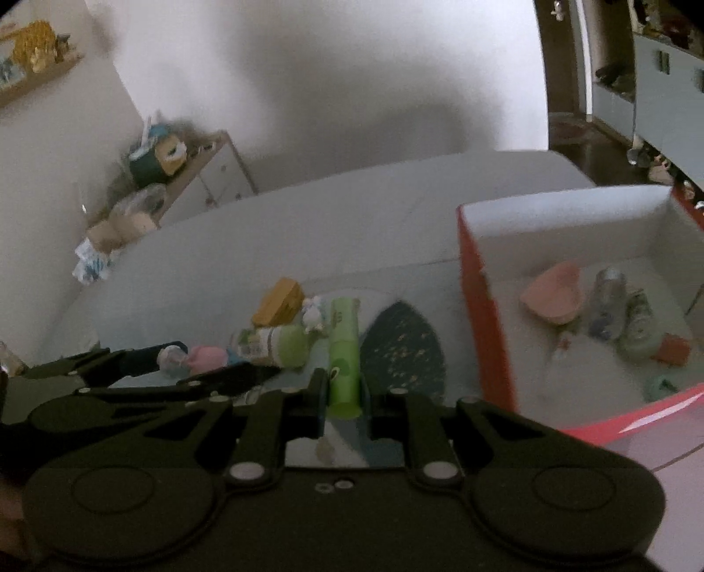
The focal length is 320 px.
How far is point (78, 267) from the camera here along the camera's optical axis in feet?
2.284

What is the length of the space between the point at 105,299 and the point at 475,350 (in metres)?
0.761

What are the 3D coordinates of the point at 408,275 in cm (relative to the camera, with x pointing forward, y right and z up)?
(38.7, 7.8, 3.1)

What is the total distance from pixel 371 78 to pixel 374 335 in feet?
3.354

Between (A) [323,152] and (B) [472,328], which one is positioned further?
(A) [323,152]

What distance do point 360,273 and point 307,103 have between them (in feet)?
3.097

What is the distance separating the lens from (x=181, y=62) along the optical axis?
886mm

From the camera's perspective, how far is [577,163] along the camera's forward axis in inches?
64.39

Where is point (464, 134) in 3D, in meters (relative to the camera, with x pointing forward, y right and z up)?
(1.080, 0.465, 0.638)

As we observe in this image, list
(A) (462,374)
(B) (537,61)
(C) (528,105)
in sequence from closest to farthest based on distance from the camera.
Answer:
(A) (462,374), (B) (537,61), (C) (528,105)

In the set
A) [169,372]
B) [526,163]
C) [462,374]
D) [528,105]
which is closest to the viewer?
[169,372]

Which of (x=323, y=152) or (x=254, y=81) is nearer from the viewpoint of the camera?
(x=254, y=81)

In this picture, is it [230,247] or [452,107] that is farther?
[452,107]

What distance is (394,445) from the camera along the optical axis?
0.261 m

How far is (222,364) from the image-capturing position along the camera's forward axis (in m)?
0.206

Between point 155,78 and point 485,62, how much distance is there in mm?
1257

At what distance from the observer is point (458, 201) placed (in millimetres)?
455

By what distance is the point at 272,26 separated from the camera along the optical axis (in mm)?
809

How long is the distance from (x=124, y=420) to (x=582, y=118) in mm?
3301

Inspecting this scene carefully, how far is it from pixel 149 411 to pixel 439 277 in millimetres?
325

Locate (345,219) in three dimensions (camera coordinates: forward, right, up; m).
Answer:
(0.505, 0.003, 0.128)

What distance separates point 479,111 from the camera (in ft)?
3.274

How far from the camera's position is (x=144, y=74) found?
898mm
